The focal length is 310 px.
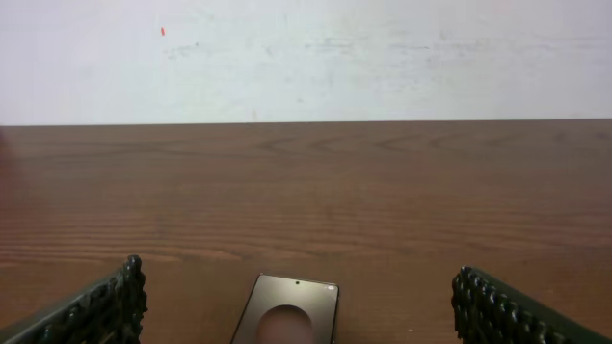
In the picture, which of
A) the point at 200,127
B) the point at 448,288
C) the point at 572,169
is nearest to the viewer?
the point at 448,288

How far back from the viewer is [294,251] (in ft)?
1.067

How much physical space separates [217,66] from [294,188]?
28.6 centimetres

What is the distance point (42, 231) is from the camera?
0.347 metres

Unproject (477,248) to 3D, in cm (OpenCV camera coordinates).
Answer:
(18.3, 8.1, 33.0)

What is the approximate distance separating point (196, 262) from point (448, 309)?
0.785ft

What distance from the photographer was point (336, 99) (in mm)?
603

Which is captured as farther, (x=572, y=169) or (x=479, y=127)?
(x=479, y=127)

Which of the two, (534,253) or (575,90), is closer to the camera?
(534,253)

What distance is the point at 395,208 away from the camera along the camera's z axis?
38.8 centimetres

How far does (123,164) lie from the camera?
18.64 inches

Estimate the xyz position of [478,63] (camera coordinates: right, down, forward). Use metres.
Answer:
(0.325, -0.206, 0.583)

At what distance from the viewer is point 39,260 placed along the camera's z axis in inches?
12.28

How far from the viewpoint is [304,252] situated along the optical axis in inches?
12.76

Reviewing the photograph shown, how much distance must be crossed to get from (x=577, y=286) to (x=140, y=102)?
0.681 m

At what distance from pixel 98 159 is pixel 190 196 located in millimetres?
197

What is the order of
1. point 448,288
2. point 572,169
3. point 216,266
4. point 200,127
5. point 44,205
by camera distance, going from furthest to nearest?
point 200,127
point 572,169
point 44,205
point 216,266
point 448,288

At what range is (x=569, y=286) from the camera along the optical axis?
288 mm

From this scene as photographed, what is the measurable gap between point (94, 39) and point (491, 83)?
724 mm

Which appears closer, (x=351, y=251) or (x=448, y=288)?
(x=448, y=288)

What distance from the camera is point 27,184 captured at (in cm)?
42.5

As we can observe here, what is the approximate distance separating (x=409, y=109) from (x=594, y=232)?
35.7 cm

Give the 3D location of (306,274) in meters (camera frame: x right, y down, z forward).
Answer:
(0.001, 0.098, 0.301)
